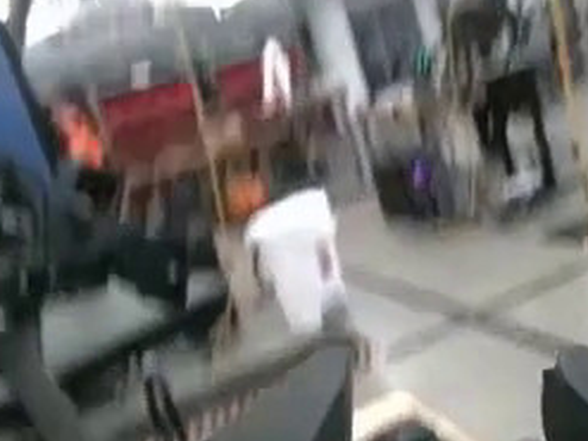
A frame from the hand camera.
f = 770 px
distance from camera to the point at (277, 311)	184.0 in
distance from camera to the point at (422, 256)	194.4 in
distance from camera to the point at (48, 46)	219.1 in
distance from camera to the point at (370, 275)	193.0 in
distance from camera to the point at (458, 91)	202.9 in
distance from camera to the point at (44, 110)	46.9 in
